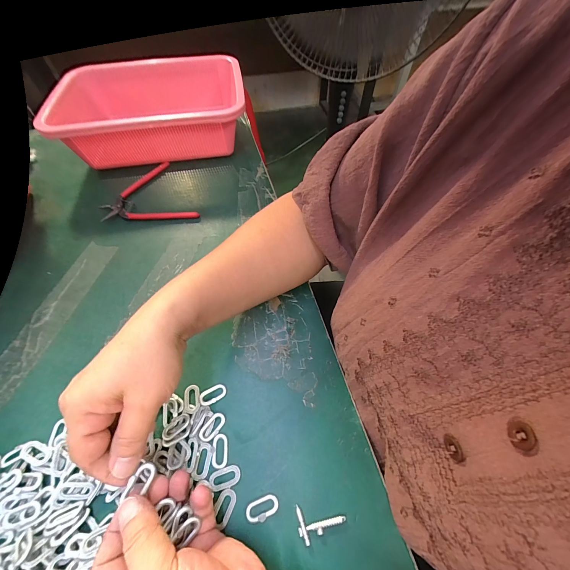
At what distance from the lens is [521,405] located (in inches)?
5.33

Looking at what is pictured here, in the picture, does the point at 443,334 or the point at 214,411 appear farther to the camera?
the point at 214,411

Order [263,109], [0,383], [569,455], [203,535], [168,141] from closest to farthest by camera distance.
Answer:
[569,455], [203,535], [0,383], [168,141], [263,109]

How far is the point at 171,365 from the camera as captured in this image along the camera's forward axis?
19.0cm

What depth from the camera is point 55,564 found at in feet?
0.64

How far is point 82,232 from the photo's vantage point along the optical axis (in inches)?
14.78

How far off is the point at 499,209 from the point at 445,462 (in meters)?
0.15

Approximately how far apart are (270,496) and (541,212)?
267 mm

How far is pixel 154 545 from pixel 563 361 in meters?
0.24

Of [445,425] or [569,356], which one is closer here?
[569,356]

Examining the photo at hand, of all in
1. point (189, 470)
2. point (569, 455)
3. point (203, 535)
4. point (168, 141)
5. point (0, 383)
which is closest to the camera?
point (569, 455)

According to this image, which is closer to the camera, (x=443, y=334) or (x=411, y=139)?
(x=443, y=334)

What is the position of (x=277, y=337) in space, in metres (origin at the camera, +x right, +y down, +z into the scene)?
(-0.008, 0.057, 0.292)

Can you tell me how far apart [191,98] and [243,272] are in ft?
1.50

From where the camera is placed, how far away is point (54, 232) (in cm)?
38.0

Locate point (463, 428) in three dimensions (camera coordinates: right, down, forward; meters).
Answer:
(0.101, 0.081, 0.150)

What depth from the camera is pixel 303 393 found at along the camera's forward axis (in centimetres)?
26.2

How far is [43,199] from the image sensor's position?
41.6 centimetres

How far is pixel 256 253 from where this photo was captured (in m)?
0.25

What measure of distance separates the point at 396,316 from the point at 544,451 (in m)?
0.09

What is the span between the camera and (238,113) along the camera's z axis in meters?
0.38

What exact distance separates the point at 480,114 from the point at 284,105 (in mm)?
2366

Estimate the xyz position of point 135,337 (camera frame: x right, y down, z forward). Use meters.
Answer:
(-0.103, 0.036, 0.184)
